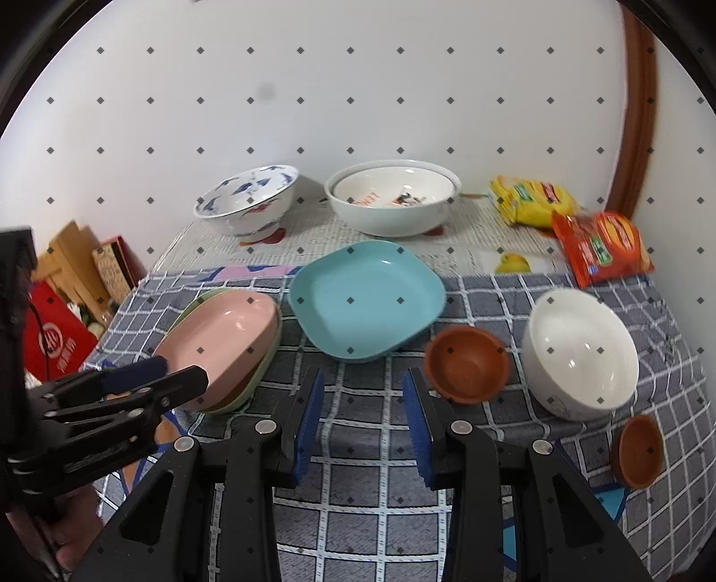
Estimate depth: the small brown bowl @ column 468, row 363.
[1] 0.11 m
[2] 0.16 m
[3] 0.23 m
[3] 0.23 m
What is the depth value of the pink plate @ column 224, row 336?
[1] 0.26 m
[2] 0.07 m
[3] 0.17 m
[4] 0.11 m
[1] 0.26 m
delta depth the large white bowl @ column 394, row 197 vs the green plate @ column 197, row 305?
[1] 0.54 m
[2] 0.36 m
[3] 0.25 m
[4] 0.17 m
[4] 0.17 m
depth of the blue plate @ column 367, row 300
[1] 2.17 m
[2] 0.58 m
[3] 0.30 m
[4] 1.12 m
[3] 0.30 m
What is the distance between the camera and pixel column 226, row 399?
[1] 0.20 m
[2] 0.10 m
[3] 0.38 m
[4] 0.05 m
[1] 0.20 m
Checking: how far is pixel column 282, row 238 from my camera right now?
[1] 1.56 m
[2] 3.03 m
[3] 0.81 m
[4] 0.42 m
[4] 0.42 m
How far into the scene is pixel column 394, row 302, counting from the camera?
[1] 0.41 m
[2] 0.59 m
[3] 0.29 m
[3] 0.29 m
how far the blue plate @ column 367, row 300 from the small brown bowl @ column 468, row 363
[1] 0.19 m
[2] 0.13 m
[2] 0.13 m
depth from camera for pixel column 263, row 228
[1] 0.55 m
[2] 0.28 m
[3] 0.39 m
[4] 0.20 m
[3] 0.39 m
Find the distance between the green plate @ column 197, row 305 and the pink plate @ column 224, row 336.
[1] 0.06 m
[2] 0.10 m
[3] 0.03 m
[1] 0.06 m
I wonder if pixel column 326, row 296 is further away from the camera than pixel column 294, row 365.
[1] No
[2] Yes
[2] Yes
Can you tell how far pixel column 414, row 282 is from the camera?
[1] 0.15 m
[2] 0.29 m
[2] 0.29 m
